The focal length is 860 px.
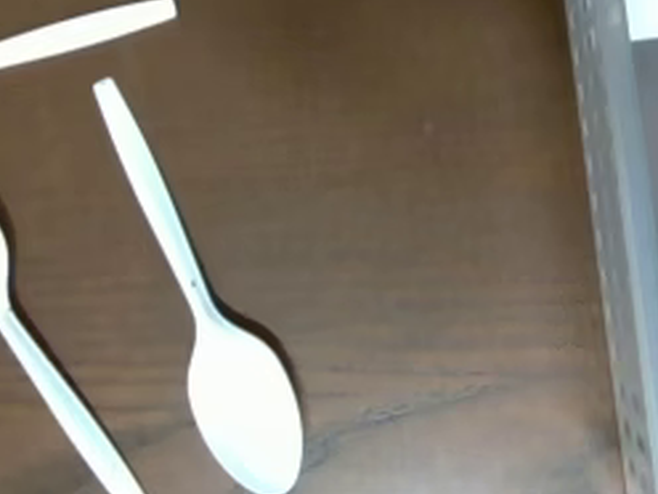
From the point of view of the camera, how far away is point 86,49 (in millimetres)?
333

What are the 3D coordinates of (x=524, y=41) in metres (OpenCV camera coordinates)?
(0.075, -0.079, 0.324)

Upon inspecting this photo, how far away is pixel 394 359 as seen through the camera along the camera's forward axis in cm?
33.0

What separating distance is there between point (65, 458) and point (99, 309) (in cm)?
5.8

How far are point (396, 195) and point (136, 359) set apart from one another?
0.117 meters

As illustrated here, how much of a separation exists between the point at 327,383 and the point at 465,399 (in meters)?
0.052

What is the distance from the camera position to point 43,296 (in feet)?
1.103

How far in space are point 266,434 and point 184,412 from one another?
35 mm

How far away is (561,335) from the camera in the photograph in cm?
32.6

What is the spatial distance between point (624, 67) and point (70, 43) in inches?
8.24

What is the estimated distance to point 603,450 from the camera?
326 millimetres

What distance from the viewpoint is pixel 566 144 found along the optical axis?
324 millimetres

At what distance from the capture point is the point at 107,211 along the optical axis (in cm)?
33.4

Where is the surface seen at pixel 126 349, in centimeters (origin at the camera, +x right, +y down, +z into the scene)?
(-7.7, 3.8, 33.5)

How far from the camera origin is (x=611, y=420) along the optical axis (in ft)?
1.070

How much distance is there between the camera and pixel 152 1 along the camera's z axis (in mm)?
331

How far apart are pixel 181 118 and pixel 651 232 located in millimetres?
179

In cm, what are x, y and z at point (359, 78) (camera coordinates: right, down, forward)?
(1.2, -6.5, 32.8)
